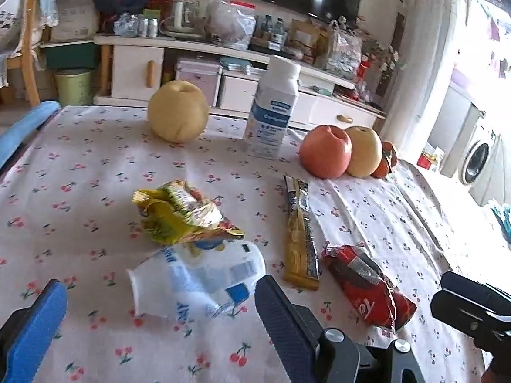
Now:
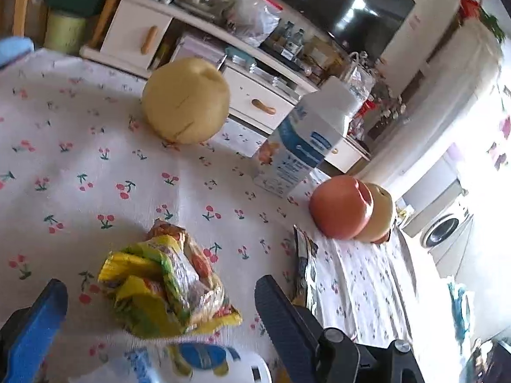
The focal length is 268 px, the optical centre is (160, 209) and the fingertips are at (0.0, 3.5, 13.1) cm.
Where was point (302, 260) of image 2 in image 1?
[291, 193]
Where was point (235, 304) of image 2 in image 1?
[237, 225]
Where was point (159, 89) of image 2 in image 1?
[156, 109]
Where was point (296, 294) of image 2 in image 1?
[289, 216]
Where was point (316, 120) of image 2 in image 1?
[270, 92]
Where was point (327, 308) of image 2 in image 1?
[327, 227]
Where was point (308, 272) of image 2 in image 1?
[299, 200]
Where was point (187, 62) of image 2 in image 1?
[169, 85]
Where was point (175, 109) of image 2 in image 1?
[169, 119]
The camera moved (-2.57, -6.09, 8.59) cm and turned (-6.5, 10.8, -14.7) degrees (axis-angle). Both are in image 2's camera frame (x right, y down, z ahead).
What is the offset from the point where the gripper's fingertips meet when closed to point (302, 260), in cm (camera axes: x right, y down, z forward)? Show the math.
Same point in image 1: (291, 193)
Lens distortion: large, but it has little effect on this depth
Corrected for the turn = (291, 193) rotated by (6.5, -10.8, 14.7) degrees = (238, 190)
Shift in y = 190 - 260 = -70 px
Pixels from centre = 190 - 209 = -19 px
Depth = (focal length * move down - pixels from centre * move ahead) / shift = (268 * (-6.09) - (-19) * 8.59) / (-70) = (-1632.12 - (-163.21)) / (-70) = -1468.91 / (-70) = 21.0 cm
Right of the camera: about 12.6 cm
Down from the camera: about 4.6 cm
Offset = (right, down, depth) - fingertips = (12.6, 4.6, 21.0) - (0.0, 3.5, 13.1) = (12.6, 1.1, 7.9) cm
Would the fingertips close on that exact spot? no
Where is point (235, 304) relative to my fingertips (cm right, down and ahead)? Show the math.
Same point in image 1: (237, 225)
Lens distortion: small
Corrected for the turn = (237, 225) rotated by (6.5, -10.8, 14.7) degrees = (182, 207)
Shift in y = 207 - 304 = -97 px
Pixels from centre = 207 - 209 = -2 px
Depth = (focal length * move down - pixels from centre * move ahead) / shift = (268 * (-6.09) - (-2) * 8.59) / (-97) = (-1632.12 - (-17.18)) / (-97) = -1614.94 / (-97) = 16.6 cm
Right of the camera: about 5.0 cm
Down from the camera: about 6.4 cm
Offset = (right, down, depth) - fingertips = (5.0, 6.4, 16.6) - (0.0, 3.5, 13.1) = (5.0, 2.9, 3.5) cm
Would the fingertips close on that exact spot? no
